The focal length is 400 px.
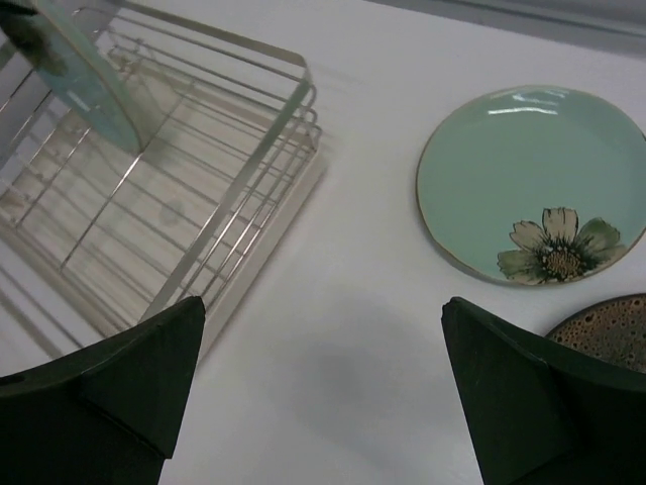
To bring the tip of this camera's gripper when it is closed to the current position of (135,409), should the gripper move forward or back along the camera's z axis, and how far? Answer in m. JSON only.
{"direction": "back", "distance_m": 0.053}

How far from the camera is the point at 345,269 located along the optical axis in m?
0.397

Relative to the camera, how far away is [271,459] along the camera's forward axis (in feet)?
1.182

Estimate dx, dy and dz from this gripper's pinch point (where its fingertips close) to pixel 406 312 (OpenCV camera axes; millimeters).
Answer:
(73, 39, 219)

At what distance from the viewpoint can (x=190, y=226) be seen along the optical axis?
452 millimetres

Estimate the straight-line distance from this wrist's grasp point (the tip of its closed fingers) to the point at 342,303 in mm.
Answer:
241

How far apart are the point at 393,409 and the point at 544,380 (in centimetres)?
28.8

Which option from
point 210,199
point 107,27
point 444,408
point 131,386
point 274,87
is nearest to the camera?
point 131,386

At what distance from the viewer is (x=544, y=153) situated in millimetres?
377

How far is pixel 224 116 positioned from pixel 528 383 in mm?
479

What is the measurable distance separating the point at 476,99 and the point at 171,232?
363mm

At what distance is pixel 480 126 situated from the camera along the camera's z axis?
0.404m

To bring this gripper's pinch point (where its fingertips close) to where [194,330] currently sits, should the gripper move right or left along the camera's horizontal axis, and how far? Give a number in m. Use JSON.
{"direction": "left", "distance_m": 0.044}

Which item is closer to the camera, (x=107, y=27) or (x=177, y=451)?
(x=177, y=451)

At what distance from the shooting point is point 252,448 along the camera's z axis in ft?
1.206

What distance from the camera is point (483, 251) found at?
1.179ft

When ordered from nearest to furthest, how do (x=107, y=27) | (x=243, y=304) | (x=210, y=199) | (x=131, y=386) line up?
(x=131, y=386) < (x=243, y=304) < (x=210, y=199) < (x=107, y=27)

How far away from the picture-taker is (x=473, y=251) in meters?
0.360

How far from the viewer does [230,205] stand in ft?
1.025

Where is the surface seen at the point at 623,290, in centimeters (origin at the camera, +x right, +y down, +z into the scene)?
(24.1, 3.5, 32.3)

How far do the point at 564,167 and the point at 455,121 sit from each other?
0.112 metres

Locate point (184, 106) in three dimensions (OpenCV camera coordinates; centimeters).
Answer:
(-18.9, -18.2, 51.2)

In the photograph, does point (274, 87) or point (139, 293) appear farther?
point (274, 87)

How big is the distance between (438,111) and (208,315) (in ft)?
1.043

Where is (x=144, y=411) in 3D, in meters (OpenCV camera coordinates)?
(-0.047, 0.042, 0.100)

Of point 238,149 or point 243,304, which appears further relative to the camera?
point 238,149

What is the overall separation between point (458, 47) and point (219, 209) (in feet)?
1.086
